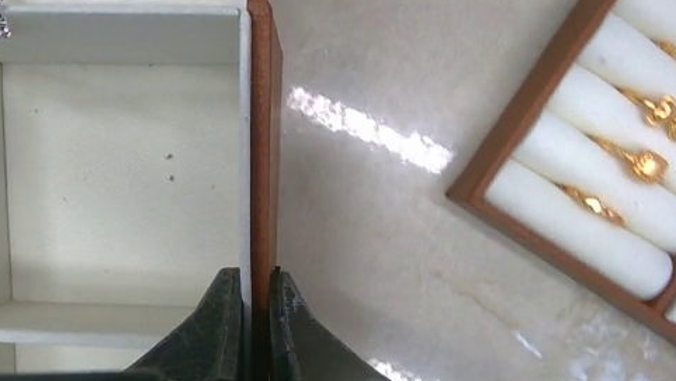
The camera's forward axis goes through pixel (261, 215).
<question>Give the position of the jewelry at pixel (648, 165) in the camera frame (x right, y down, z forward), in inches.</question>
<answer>(4.1, -0.5, 5.7)</answer>
